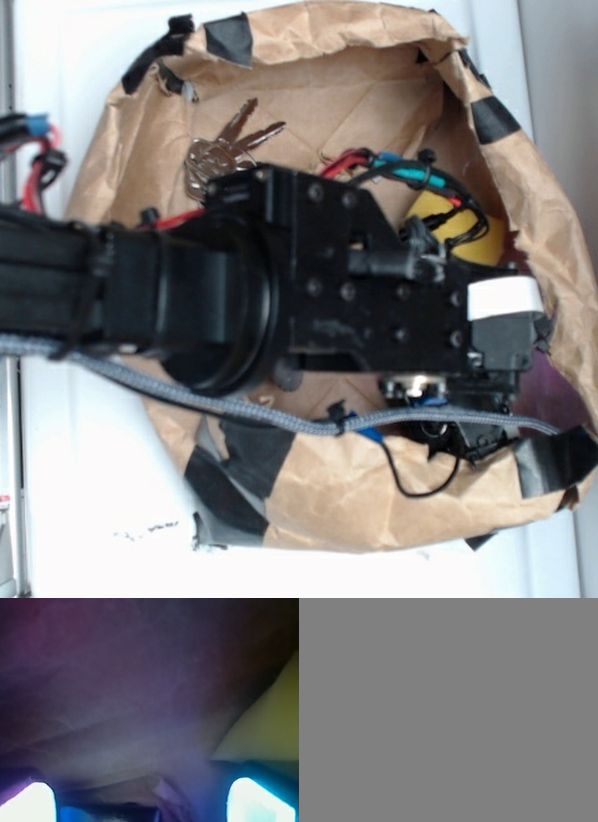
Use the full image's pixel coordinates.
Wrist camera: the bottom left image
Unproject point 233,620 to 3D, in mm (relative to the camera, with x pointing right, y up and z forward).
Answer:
(34, 35, 93)

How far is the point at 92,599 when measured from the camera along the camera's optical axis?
0.287ft

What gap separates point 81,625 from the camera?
8.8 cm

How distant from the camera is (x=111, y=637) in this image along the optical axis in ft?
0.293

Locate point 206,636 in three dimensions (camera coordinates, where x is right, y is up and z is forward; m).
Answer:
(0.023, 0.029, 0.093)

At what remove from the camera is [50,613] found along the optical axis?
0.086 m

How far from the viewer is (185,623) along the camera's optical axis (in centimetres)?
9.2

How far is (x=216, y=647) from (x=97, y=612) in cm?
4.9

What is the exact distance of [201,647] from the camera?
3.64 inches

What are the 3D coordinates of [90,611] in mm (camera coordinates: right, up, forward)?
(-23, 38, 88)

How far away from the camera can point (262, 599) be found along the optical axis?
9.2cm

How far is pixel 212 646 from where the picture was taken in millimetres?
93

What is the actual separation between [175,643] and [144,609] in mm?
18

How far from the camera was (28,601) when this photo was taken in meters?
0.084
